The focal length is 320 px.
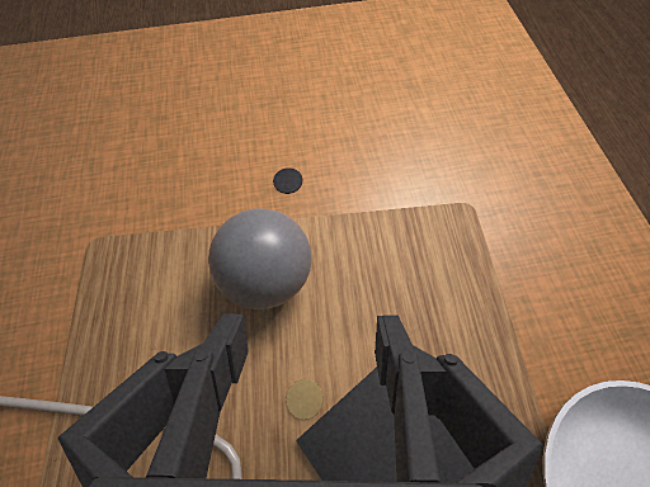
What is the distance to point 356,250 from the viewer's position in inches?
9.77

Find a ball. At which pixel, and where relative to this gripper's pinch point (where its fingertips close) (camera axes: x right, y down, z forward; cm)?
(259, 259), offset (-3.0, -3.3, 3.0)

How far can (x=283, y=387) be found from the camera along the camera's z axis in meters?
0.21

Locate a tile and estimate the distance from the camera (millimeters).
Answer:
[370,439], 195 millimeters

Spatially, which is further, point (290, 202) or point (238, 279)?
point (290, 202)

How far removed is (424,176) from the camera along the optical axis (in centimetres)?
27.6

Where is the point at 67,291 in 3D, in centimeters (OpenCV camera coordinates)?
(-19.4, 3.6, 23.9)

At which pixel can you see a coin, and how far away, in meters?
[305,398], 0.207 meters

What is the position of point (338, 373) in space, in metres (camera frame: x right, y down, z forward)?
(0.009, 0.088, 0.215)

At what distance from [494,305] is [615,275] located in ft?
0.33

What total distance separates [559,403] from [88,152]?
0.42m

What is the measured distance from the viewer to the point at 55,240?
0.26 metres

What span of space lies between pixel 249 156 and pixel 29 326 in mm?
209

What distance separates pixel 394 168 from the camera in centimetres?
27.9

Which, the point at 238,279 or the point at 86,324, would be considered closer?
the point at 238,279

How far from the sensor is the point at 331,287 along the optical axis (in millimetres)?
237

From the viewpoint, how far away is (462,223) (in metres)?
0.26

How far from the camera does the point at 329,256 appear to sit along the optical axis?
246 mm

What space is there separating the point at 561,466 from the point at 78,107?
0.48 meters

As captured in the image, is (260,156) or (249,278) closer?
(249,278)
